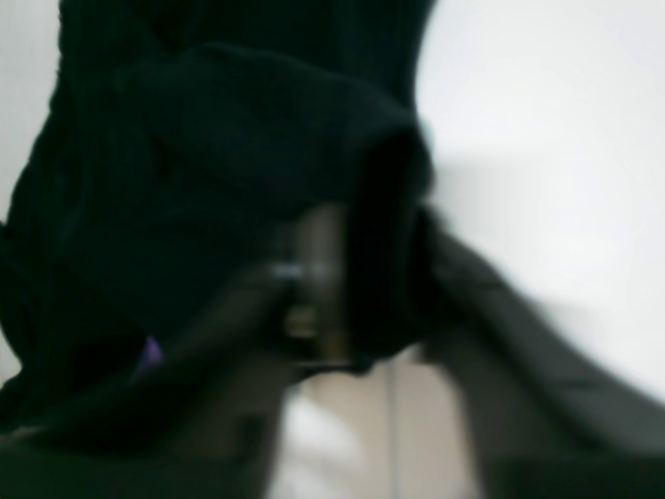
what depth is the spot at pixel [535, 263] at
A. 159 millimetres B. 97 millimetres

B.

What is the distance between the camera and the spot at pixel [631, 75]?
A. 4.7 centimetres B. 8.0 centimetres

B.

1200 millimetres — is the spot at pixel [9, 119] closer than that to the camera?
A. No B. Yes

B.

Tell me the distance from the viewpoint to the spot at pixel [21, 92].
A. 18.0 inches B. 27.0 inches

A.

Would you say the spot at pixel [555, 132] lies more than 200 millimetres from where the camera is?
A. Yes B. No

B.

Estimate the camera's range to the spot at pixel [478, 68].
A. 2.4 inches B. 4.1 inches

B.

